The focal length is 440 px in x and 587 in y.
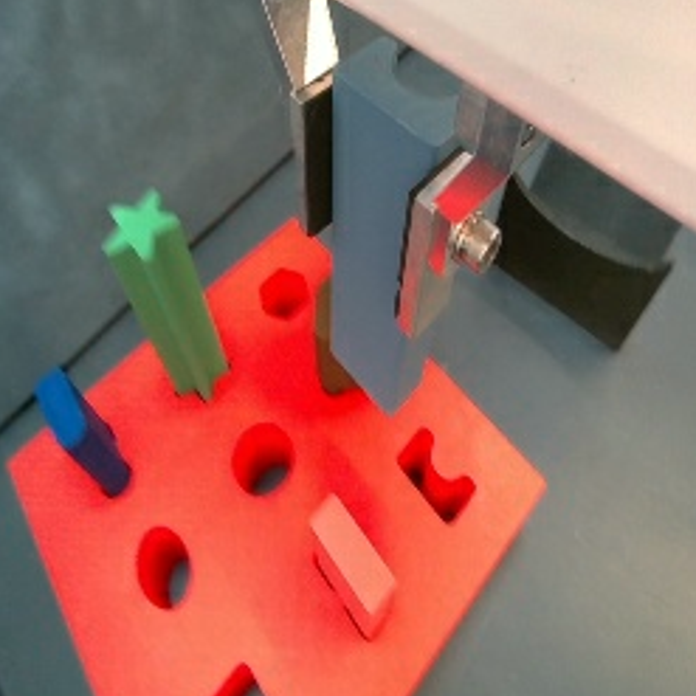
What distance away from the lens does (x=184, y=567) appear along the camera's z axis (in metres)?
0.281

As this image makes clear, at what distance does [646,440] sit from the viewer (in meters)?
0.319

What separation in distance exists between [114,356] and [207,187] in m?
0.141

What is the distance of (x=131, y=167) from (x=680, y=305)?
18.59 inches

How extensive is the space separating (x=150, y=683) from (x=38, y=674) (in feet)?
0.338

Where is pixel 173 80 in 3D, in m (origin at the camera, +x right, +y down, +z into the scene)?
(-0.156, -0.179, 0.388)

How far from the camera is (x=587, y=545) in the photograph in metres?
0.288

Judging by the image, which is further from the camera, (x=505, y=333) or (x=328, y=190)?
(x=505, y=333)

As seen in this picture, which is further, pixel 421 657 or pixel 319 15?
pixel 421 657

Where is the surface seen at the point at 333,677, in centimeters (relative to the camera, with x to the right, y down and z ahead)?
(-0.7, 12.1, 21.5)

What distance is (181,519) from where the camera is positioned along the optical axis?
0.250 m

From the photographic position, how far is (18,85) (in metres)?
0.328

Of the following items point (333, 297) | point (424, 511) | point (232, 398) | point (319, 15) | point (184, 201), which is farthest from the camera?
point (184, 201)

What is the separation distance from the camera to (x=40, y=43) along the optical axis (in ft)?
1.097

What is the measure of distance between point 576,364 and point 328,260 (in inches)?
8.00

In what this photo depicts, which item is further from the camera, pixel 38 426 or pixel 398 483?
pixel 38 426

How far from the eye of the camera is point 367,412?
276mm

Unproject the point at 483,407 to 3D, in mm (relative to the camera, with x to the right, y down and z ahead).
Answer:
(101, 33, 333)

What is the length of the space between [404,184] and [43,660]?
303 mm

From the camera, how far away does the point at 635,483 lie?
305 millimetres

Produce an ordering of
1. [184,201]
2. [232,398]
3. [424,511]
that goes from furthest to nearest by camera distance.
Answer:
1. [184,201]
2. [232,398]
3. [424,511]

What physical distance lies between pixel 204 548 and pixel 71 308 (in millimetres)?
210

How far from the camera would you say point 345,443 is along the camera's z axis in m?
0.268
